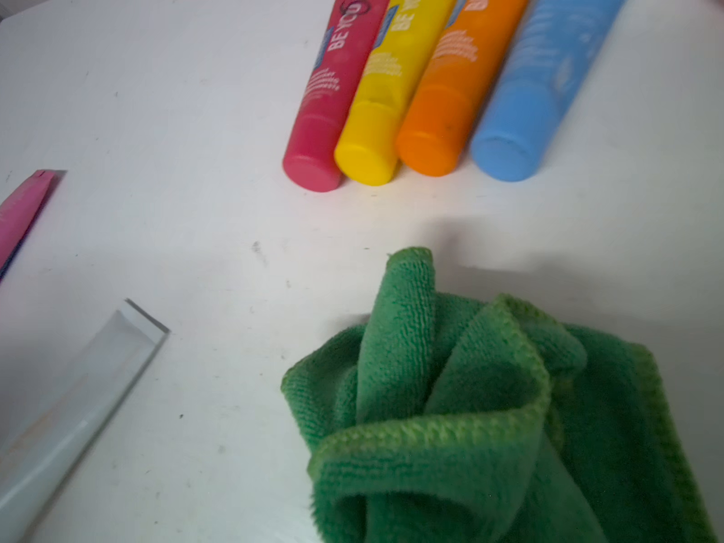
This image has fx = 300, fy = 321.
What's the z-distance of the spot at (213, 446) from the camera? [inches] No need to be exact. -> Roughly 6 inches.
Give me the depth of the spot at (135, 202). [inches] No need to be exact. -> Looks like 8 inches.
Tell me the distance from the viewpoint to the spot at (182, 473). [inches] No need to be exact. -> Somewhere near 6 inches.
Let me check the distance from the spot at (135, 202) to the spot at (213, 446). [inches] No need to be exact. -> roughly 6 inches
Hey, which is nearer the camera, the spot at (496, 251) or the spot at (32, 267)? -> The spot at (496, 251) is nearer the lens.
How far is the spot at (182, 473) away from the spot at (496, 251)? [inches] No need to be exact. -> The distance is about 7 inches.
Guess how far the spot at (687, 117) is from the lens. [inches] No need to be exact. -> 4 inches from the camera.
